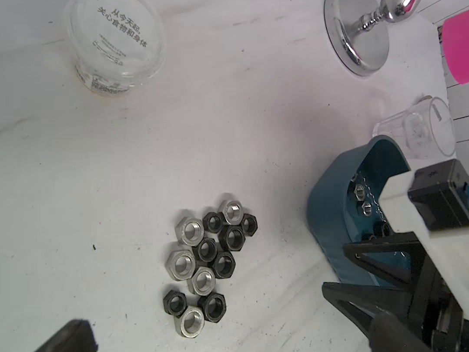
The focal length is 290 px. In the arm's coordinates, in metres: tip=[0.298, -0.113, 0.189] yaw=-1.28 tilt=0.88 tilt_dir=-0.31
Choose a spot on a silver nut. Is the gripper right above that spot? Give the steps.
Silver nut: pixel (189, 228)
Going straight down, the gripper lands at: (101, 271)
Error right in the image ≈ 0.077 m
Error up in the image ≈ 0.032 m
Image right, in the arm's axes = (cos(yaw), sin(yaw)) = (cos(-1.28), sin(-1.28)) = (0.287, -0.958)
Image up, in the arm's axes = (-sin(yaw), cos(yaw)) = (0.958, 0.287)
Move = error right × image right + error up × image up = 0.077 × (0.287, -0.958) + 0.032 × (0.958, 0.287) = (0.053, -0.065) m
Goal = tip + move = (0.298, -0.113) + (0.053, -0.065) = (0.351, -0.178) m
Distance to move = √(0.053² + (-0.065)²) = 0.084 m
Lined up (within 0.02 m)? 0.084 ≥ 0.02, so no
